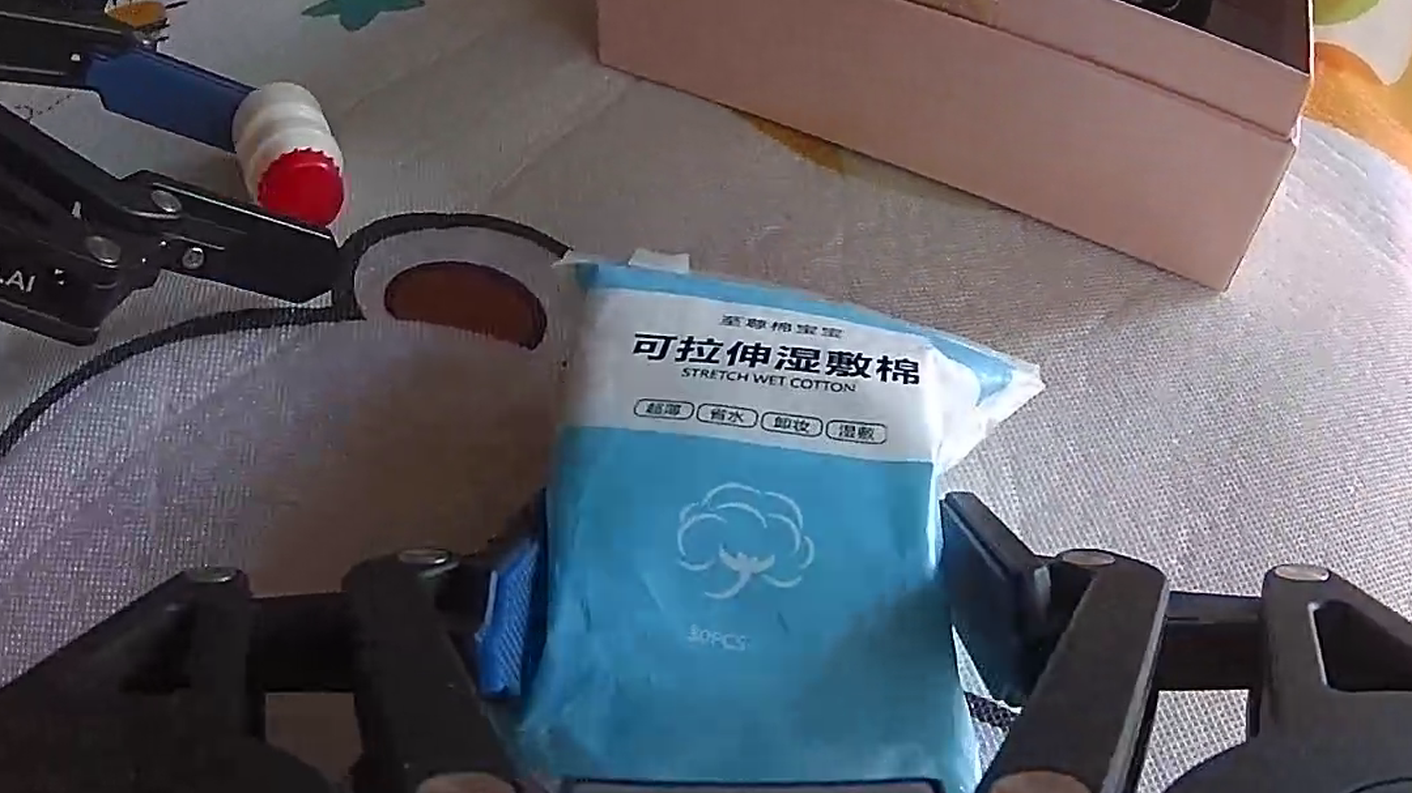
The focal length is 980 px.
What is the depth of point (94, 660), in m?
0.064
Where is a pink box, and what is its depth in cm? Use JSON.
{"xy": [1142, 132], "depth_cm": 22.4}
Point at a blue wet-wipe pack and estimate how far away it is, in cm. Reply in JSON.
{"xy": [749, 610], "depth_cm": 10.7}
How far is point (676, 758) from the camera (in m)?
0.096
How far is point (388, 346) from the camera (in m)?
0.209
